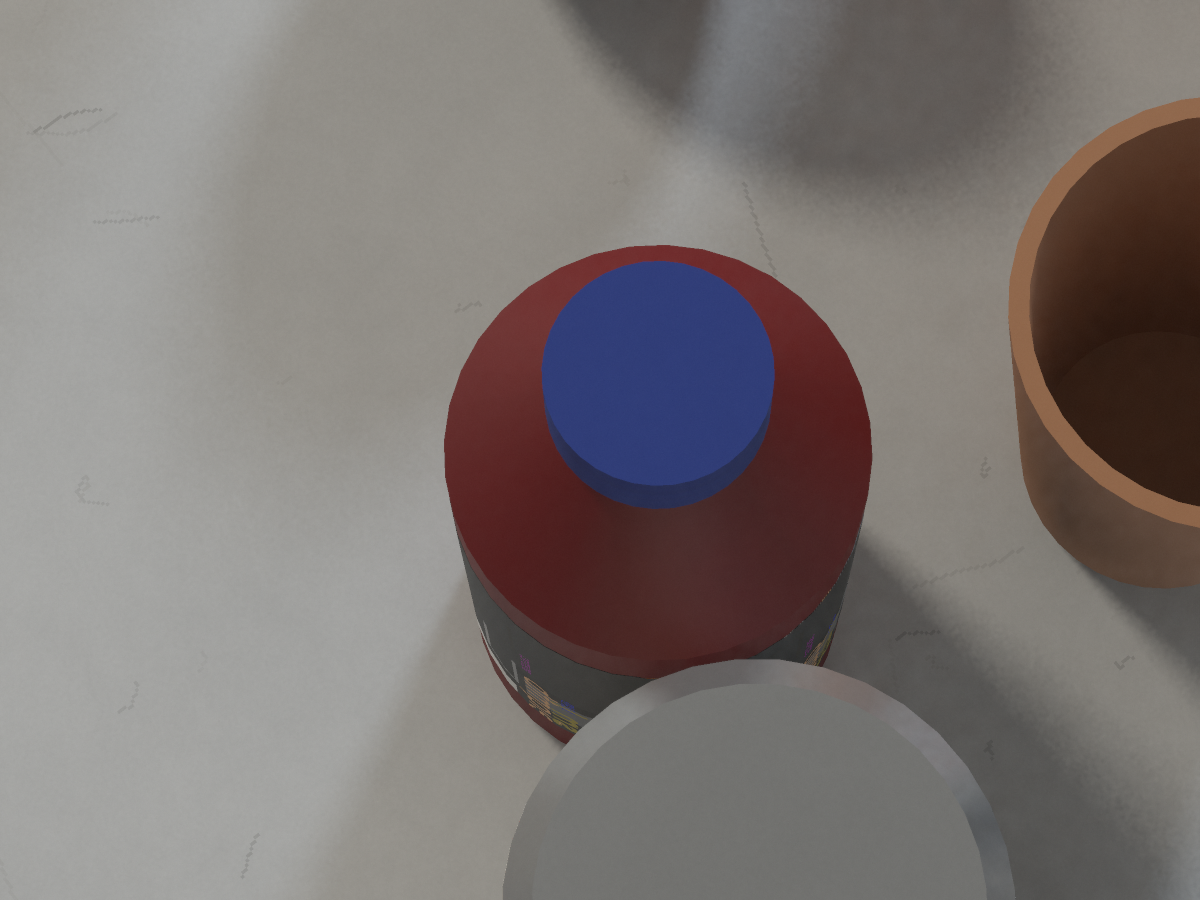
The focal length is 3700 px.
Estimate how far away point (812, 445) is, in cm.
50.1
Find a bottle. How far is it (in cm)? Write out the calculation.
Location: (653, 477)
Opposite edges: (457, 535), (867, 412)
Size in pixels = √((867 − 457)² + (535 − 412)²) = 428 px
True size ≈ 5.9 cm
Distance from the camera = focal length × true size ÷ size in pixels = 3700 × 5.9 ÷ 428 = 51.0 cm
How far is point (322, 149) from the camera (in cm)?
62.4
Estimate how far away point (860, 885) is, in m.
0.47
